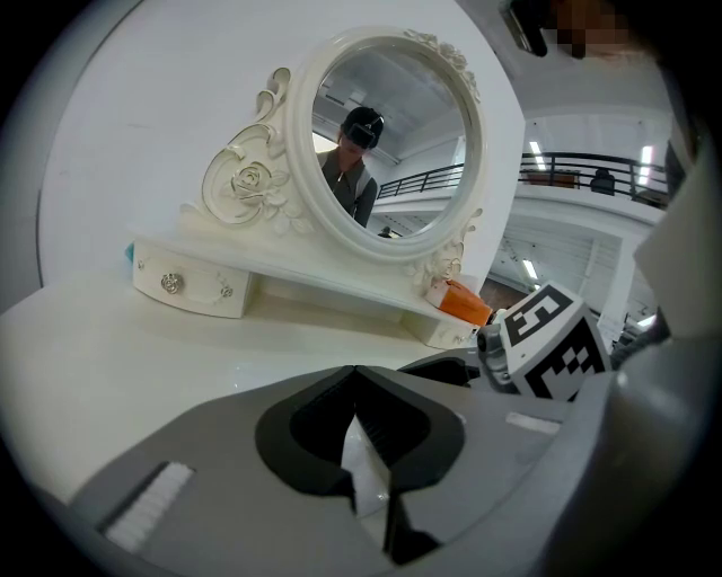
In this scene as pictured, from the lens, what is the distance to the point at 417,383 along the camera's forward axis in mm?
79

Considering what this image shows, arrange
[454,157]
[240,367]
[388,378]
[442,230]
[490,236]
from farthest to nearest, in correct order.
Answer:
[454,157] → [490,236] → [442,230] → [240,367] → [388,378]

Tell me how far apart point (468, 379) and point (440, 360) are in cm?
4.4

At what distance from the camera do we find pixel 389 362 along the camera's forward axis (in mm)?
263

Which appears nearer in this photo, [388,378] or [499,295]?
[388,378]

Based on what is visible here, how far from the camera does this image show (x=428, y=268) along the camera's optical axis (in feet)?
1.436

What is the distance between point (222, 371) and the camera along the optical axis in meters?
0.124

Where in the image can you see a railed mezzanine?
[587,171]

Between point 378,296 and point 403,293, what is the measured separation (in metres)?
0.194

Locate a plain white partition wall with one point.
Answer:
(147, 113)

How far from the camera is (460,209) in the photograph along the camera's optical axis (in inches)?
15.80

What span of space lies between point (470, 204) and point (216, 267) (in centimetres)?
58.1

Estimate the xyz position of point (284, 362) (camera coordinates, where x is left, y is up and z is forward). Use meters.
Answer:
(0.080, -0.084, 0.175)

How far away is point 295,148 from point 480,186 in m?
0.495

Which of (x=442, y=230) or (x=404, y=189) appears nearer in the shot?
(x=442, y=230)

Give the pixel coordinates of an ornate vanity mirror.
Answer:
(384, 148)

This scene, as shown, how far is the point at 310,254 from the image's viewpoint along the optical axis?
0.317 metres

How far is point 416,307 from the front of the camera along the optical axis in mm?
308

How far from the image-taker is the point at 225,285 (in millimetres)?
177

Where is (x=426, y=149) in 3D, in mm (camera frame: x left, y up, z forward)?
(-2012, 3956, 3865)
